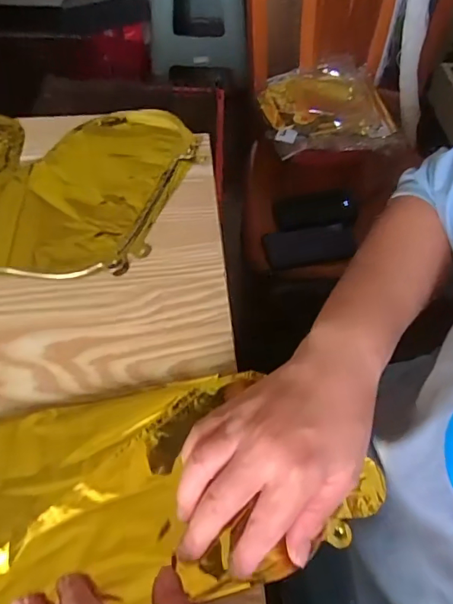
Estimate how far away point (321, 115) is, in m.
0.925
